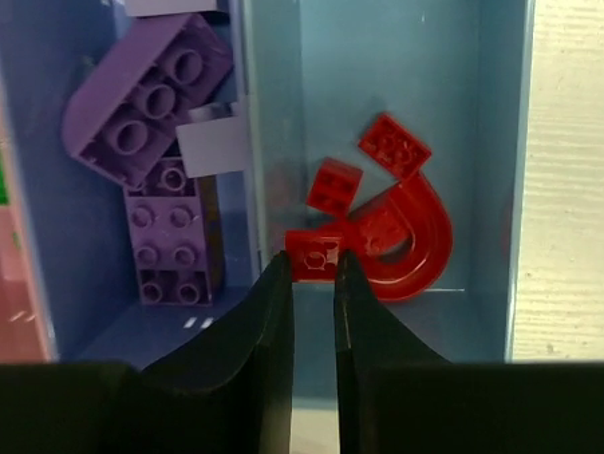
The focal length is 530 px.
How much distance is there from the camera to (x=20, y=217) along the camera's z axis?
16.8 cm

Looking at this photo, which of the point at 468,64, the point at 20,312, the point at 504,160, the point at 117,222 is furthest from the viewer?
the point at 20,312

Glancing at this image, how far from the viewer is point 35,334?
9.54 inches

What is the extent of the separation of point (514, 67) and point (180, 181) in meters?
0.126

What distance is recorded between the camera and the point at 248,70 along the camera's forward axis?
14.1 cm

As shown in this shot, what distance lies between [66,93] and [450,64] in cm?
13.6

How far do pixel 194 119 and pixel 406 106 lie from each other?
0.080 meters

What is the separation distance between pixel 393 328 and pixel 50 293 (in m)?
0.134

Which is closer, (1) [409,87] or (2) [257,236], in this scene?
(2) [257,236]

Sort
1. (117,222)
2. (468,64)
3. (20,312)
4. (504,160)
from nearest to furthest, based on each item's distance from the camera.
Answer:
(504,160) < (468,64) < (117,222) < (20,312)

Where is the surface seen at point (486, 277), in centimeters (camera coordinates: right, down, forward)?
(6.3, 1.7, 17.9)

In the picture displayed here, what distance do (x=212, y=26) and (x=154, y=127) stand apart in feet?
0.136

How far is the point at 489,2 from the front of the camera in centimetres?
17.1

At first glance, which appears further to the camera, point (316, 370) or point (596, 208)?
point (596, 208)

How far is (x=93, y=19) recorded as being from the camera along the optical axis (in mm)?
187

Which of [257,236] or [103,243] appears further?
[103,243]

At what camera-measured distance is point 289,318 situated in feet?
0.374

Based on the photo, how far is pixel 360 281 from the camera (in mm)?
119

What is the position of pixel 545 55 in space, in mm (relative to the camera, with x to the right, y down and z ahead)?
(91, -64, 189)

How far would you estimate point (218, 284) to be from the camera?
0.231 meters

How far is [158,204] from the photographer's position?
8.23 inches

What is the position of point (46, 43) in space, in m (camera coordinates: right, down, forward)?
(-0.080, -0.057, 0.166)

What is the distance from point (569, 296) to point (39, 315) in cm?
20.3
